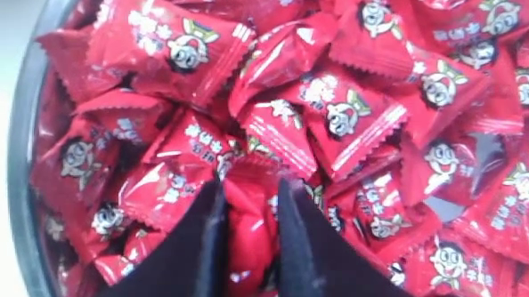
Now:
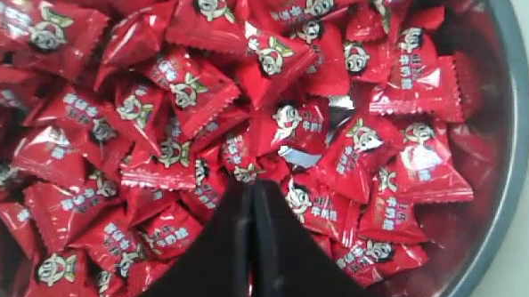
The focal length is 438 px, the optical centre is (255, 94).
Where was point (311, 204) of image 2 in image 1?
[466, 266]
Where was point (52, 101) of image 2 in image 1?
[173, 134]
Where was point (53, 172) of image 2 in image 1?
[164, 218]
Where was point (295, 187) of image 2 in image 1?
[443, 244]
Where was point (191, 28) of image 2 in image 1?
[355, 44]
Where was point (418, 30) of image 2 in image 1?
out of view
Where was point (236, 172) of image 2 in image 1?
[374, 225]
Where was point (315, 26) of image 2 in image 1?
[488, 48]
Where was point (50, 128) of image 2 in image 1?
[161, 166]
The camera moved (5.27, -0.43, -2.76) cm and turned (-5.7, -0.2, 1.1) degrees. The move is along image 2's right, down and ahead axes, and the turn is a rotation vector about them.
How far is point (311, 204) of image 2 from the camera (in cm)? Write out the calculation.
Same point in image 1: (466, 266)
Lens distortion: small
Corrected for the turn = (466, 266) rotated by (5.7, 0.2, -1.1) degrees = (464, 214)
Shift in x = 464 − 311 = 153 px
Pixels from centre = 464 − 255 = 209 px
Depth = (focal length × move right − pixels from centre × move ahead) / shift = (438 × 5.27 − 209 × (-2.76)) / 153 = (2308.26 − (-576.84)) / 153 = 2885.1 / 153 = 18.9 cm
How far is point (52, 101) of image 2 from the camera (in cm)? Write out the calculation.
Same point in image 1: (173, 134)
Lens distortion: small
Corrected for the turn = (173, 134) rotated by (5.7, 0.2, -1.1) degrees = (175, 92)
Shift in x = 175 − 52 = 123 px
Pixels from centre = 175 − 255 = -80 px
Depth = (focal length × move right − pixels from centre × move ahead) / shift = (438 × 5.27 − (-80) × (-2.76)) / 123 = (2308.26 − 220.8) / 123 = 2087.46 / 123 = 17.0 cm
